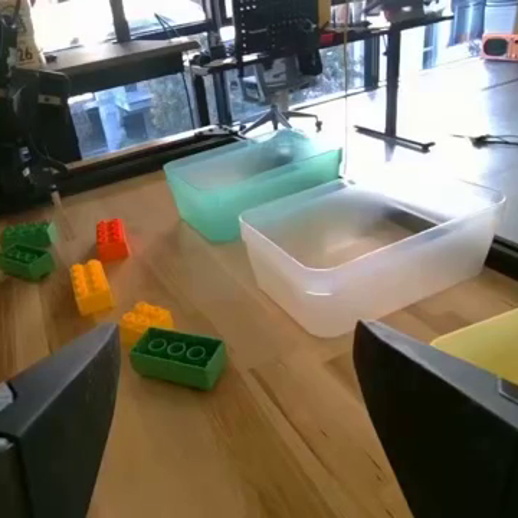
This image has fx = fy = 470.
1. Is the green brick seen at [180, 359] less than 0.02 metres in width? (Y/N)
N.
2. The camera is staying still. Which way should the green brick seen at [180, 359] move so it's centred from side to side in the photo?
Right.
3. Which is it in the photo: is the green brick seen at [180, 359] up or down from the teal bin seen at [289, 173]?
Down.
